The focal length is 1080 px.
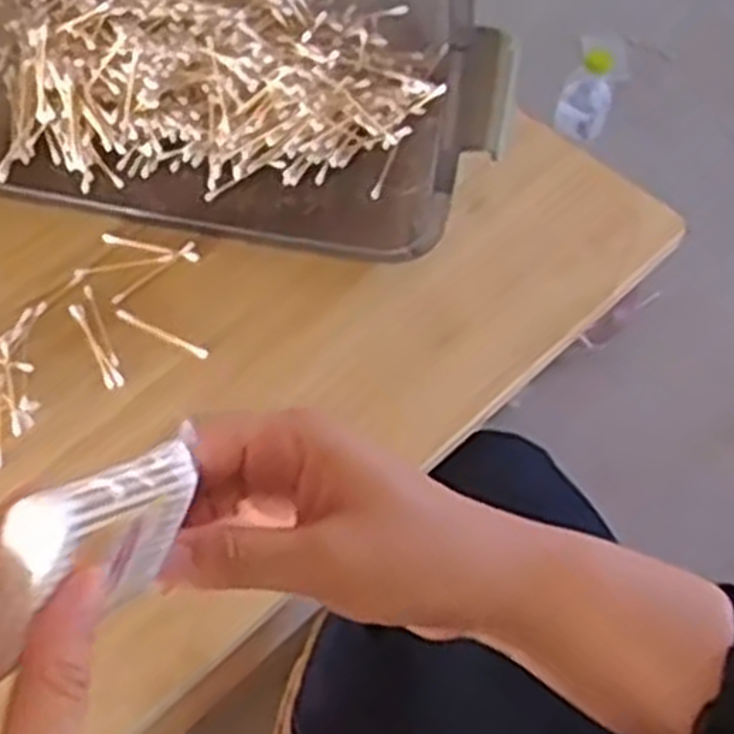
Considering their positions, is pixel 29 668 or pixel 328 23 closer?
pixel 29 668

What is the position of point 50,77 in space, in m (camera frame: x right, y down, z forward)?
(-0.227, -0.208, 0.759)

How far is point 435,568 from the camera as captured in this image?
14.23 inches

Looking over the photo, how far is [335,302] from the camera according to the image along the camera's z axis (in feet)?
2.464

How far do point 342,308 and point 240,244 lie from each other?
0.088 m

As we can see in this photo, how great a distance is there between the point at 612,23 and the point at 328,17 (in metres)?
1.124

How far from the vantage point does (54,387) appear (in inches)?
27.27

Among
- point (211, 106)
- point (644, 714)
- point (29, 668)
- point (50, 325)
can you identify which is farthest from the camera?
point (211, 106)

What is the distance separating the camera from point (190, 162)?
2.602 ft

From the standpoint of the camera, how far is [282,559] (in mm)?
352

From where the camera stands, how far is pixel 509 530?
373mm

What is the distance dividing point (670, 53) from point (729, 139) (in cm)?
25.7

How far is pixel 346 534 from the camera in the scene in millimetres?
358

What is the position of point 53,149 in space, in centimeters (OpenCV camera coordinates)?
(-23.2, -16.1, 78.4)

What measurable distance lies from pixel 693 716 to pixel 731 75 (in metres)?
1.379

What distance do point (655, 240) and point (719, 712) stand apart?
482 millimetres

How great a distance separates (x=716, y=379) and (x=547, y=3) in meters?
0.763

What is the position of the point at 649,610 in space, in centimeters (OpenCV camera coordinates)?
(9.2, 7.9, 36.5)

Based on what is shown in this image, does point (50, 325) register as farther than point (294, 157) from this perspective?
No

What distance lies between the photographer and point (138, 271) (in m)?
0.749

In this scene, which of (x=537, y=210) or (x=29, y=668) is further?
(x=537, y=210)

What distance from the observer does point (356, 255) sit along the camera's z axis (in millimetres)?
759

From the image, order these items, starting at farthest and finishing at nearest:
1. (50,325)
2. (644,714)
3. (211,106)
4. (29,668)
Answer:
(211,106)
(50,325)
(644,714)
(29,668)
